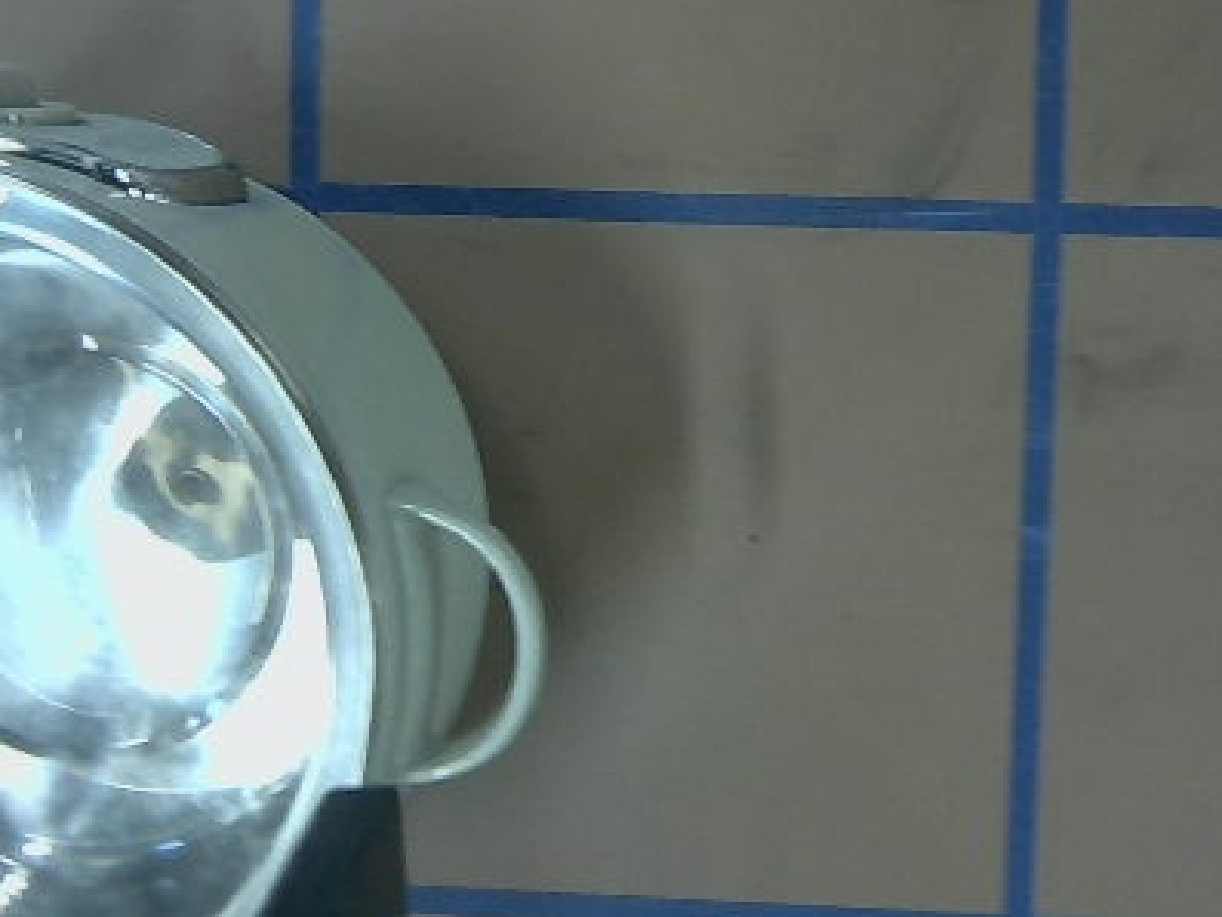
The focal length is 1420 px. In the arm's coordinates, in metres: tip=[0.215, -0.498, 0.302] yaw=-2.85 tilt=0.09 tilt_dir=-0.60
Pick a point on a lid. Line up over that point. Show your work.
Lid: at (53, 632)
Spot straight below the gripper: (818, 438)
Error right in the picture ≈ -0.225 m
Error up in the picture ≈ -0.048 m
Picture right, in the arm's axes = (cos(yaw), sin(yaw)) = (cos(-2.85), sin(-2.85)) = (-0.958, -0.287)
Picture up, in the arm's axes = (-sin(yaw), cos(yaw)) = (0.287, -0.958)
Move = error right × picture right + error up × picture up = -0.225 × (-0.958, -0.287) + (-0.048) × (0.287, -0.958) = (0.202, 0.111) m
New position = tip + move = (0.215, -0.498) + (0.202, 0.111) = (0.417, -0.387) m
Distance to move = √(0.202² + 0.111²) = 0.230 m
Lined up before moving (within 0.02 m)? 0.230 ≥ 0.02, so no
